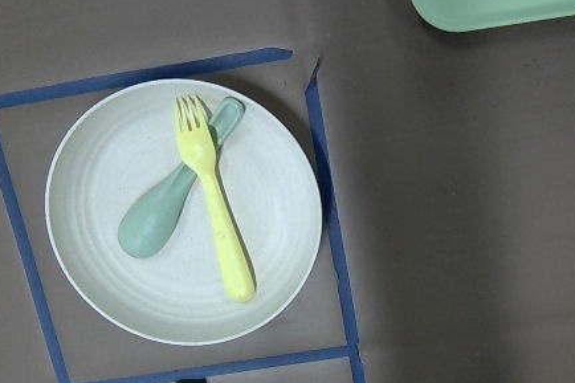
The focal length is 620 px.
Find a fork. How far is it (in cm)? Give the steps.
Pixel: (199, 154)
Edges: (181, 97), (244, 301)
Span in pixels = sqrt((244 - 181)**2 + (301 - 97)**2) = 214 px
Physical span ~ 16.0 cm
Depth = focal length * physical span / span in pixels = 620 * 16.0 / 214 = 46.4 cm
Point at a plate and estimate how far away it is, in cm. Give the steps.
Pixel: (166, 297)
Edges: (45, 212), (321, 212)
Span in pixels = 321 - 45 = 276 px
Physical span ~ 20.4 cm
Depth = focal length * physical span / span in pixels = 620 * 20.4 / 276 = 45.8 cm
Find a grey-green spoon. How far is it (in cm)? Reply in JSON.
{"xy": [146, 228], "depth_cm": 46.4}
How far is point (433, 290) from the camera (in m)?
0.494
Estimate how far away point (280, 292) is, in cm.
47.7
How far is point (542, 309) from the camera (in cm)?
49.6
